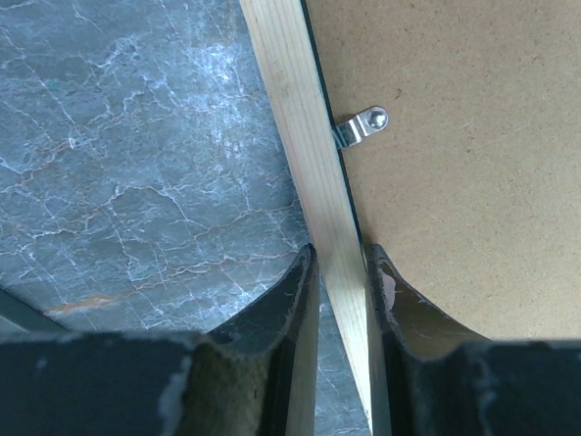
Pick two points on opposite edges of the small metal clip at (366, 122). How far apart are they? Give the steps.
Physical span ~ 1.9 cm
Endpoints: (335, 140), (386, 112)
Span in the image = sqrt((386 - 335)**2 + (140 - 112)**2) = 58 px
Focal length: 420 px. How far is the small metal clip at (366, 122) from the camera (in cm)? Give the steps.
Depth = focal length * physical span / span in the image = 420 * 1.9 / 58 = 13.8 cm
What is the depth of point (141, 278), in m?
0.160
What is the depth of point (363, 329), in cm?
7.8
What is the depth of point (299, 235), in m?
0.158
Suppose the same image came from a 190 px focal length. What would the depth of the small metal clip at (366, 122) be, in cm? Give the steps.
Depth = focal length * physical span / span in the image = 190 * 1.9 / 58 = 6.2 cm
